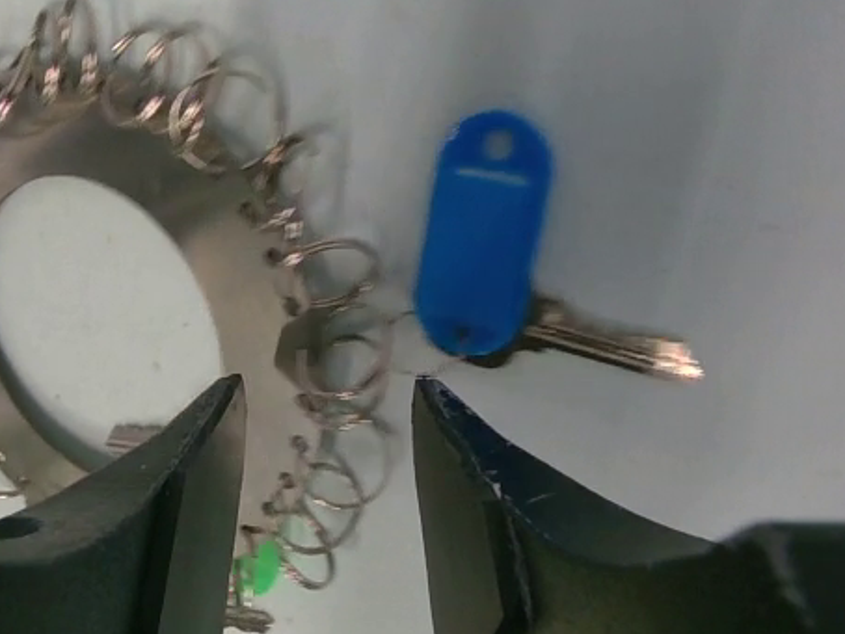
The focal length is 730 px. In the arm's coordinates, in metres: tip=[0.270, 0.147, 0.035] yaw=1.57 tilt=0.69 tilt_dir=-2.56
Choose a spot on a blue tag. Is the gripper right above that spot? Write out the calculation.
Blue tag: pixel (494, 181)
Spot straight below the gripper: (372, 353)
Offset right in the image ≈ 0.028 m
Offset up in the image ≈ 0.042 m
Image right, in the arm's axes = (cos(yaw), sin(yaw)) = (cos(1.57), sin(1.57)) = (0.001, 1.000)
Image up, in the arm's axes = (-sin(yaw), cos(yaw)) = (-1.000, 0.001)
Move = offset right × image right + offset up × image up = 0.028 × (0.001, 1.000) + 0.042 × (-1.000, 0.001) = (-0.042, 0.028) m
Goal = tip + move = (0.270, 0.147) + (-0.042, 0.028) = (0.228, 0.175) m
Distance to move = √((-0.042)² + 0.028²) = 0.050 m
Lined up (within 0.02 m)? 0.050 ≥ 0.02, so no
